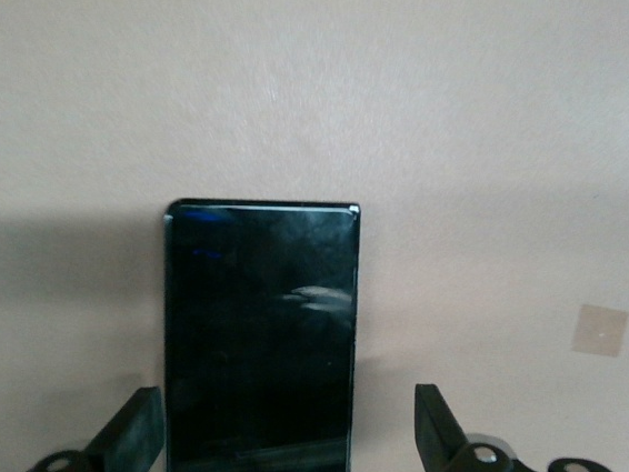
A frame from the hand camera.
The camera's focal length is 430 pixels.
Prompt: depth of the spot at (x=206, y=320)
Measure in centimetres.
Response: 15.5 centimetres

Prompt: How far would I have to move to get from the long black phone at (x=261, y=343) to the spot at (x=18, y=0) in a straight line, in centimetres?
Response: 14.2 centimetres

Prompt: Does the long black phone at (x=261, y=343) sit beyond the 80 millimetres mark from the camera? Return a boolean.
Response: True

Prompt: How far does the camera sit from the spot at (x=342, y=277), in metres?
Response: 0.164 metres

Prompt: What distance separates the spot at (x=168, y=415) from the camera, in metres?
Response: 0.156 metres

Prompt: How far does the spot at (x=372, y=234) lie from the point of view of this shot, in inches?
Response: 6.9 inches

